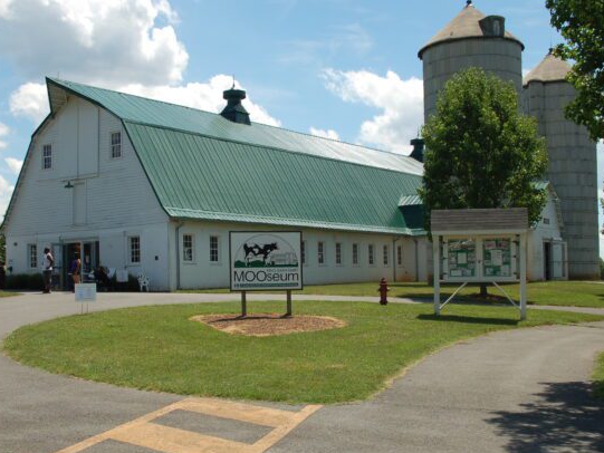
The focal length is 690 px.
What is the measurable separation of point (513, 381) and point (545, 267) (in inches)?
1450

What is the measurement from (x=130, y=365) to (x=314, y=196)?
2989cm

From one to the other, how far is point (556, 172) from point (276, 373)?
4513 centimetres

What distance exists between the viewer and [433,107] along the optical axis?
4710cm

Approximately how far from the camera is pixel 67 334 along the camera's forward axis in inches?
548

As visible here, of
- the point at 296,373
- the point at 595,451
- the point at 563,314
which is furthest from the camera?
the point at 563,314

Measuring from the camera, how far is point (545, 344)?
593 inches

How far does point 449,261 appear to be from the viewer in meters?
21.1

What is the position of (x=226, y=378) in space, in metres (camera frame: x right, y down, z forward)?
(-1.12, 2.24, 10.06)

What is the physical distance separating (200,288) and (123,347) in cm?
1999

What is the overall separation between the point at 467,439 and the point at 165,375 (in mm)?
4826

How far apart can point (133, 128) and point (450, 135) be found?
47.3 ft

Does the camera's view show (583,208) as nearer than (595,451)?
No

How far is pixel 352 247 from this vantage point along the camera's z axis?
42.6 meters

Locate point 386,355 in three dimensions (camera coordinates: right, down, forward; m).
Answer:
(1.53, 2.33, 12.51)

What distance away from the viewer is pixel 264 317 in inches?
684

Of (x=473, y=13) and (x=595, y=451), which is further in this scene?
(x=473, y=13)

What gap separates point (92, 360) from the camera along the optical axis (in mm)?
11411

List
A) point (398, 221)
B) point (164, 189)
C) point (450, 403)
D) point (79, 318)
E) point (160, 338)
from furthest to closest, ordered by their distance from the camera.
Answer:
1. point (398, 221)
2. point (164, 189)
3. point (79, 318)
4. point (160, 338)
5. point (450, 403)

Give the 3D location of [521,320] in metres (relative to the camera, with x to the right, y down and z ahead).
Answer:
(6.24, 2.69, 19.91)

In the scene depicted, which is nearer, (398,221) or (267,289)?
(267,289)

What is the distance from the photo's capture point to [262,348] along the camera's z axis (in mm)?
12826

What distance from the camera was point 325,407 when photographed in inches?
336
